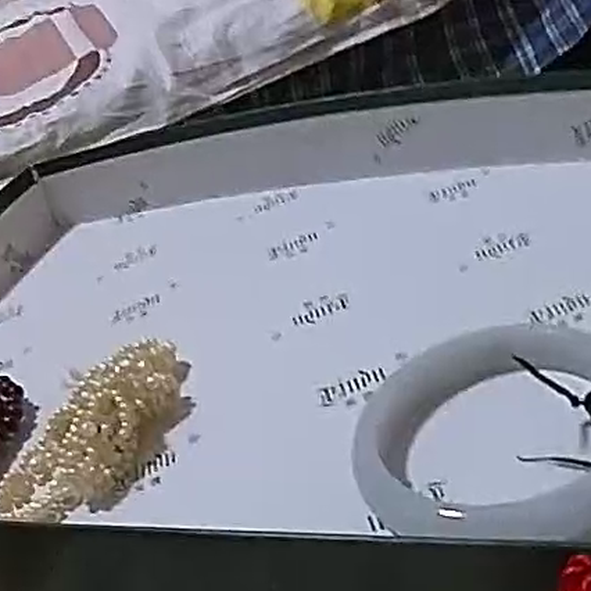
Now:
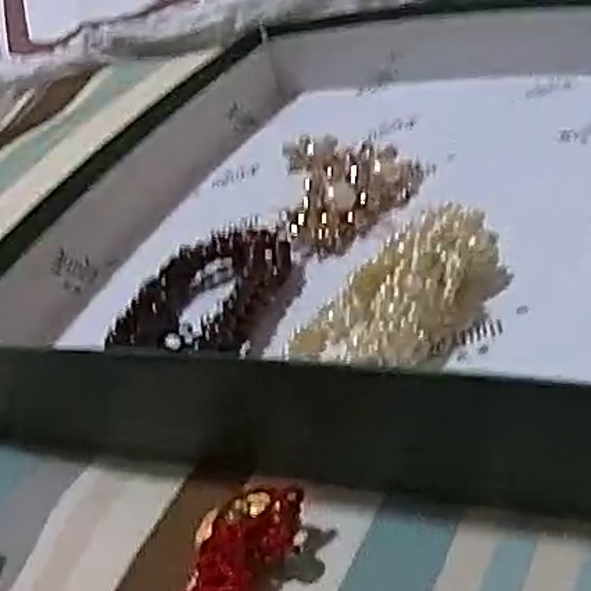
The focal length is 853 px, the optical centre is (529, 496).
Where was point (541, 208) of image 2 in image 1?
[234, 332]
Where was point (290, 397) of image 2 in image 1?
out of view
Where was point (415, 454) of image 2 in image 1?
[65, 589]
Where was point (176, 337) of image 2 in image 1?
out of view
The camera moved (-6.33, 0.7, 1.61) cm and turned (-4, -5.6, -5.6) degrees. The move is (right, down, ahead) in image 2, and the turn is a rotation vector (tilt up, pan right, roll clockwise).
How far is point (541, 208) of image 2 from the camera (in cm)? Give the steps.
In image 1: (234, 332)
Lens distortion: too large to triangulate
Estimated depth ≈ 23.4 cm
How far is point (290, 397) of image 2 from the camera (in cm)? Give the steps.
In image 1: out of view, so can't triangulate
Estimated depth ≈ 15.3 cm
